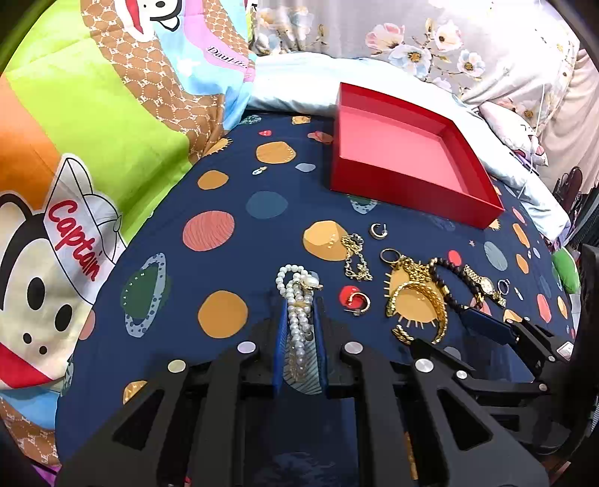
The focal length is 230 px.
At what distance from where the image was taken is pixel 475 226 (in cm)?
25.1

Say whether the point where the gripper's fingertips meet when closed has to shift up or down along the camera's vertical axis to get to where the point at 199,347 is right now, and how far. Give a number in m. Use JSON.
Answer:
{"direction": "down", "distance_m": 0.034}

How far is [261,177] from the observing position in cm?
25.4

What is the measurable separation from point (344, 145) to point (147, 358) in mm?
331

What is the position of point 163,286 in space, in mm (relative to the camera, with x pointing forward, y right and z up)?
(155, -106, -33)

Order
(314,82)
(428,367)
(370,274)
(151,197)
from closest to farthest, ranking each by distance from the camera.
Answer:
(428,367)
(370,274)
(151,197)
(314,82)

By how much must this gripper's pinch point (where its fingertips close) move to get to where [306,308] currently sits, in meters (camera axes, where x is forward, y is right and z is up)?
(-0.010, 0.004, 0.000)

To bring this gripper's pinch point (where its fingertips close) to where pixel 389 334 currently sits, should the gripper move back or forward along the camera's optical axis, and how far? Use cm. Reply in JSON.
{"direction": "forward", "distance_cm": 2.5}

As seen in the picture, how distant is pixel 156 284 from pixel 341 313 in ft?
0.48

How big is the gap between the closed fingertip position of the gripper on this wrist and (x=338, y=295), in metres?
0.05

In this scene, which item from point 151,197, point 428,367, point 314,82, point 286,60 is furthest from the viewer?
point 286,60

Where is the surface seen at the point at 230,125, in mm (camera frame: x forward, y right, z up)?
(353, -121, 207)

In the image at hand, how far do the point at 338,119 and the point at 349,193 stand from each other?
107 mm

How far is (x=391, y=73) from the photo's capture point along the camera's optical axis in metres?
0.81

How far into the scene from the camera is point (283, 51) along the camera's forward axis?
2.823ft

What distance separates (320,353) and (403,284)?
13.1 cm

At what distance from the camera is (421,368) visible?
6.1 cm

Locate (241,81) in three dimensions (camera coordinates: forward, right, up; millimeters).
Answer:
(357, -113, 314)

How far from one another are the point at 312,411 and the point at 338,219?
0.558 ft

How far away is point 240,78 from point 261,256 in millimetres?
389

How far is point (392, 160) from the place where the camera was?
0.981 feet

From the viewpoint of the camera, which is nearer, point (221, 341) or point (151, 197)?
point (221, 341)

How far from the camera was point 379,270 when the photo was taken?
0.19 m

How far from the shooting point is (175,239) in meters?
0.18

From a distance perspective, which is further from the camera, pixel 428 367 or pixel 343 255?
pixel 343 255

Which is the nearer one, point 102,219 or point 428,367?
point 428,367

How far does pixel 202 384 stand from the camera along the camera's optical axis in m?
0.06
